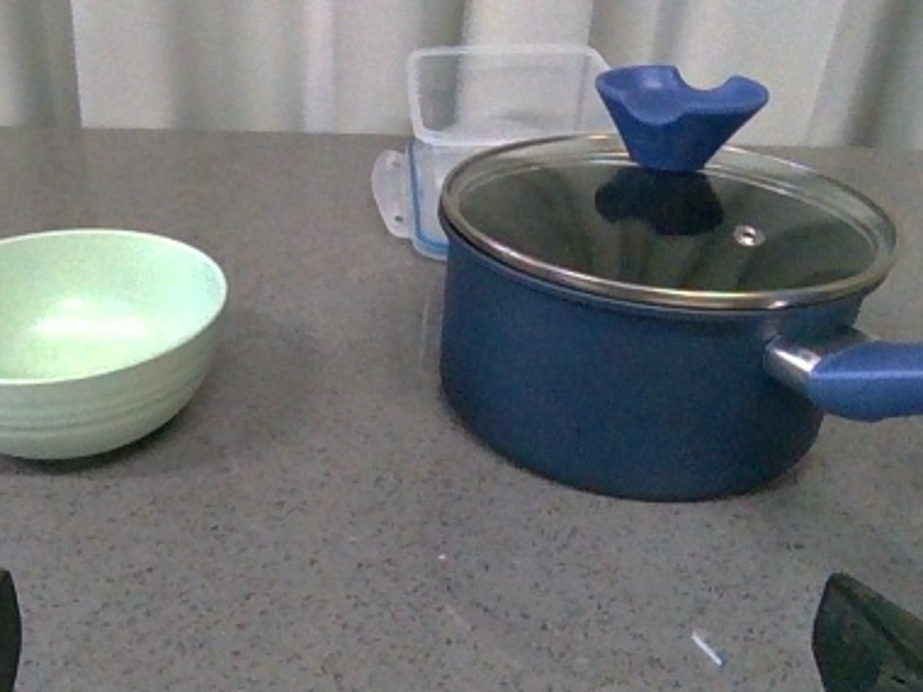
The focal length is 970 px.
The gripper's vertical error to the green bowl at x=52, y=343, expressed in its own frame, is 0.13 metres down.
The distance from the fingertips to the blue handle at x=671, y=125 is 0.29 metres.
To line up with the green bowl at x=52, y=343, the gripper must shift left.
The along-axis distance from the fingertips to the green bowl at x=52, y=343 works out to 0.31 metres.
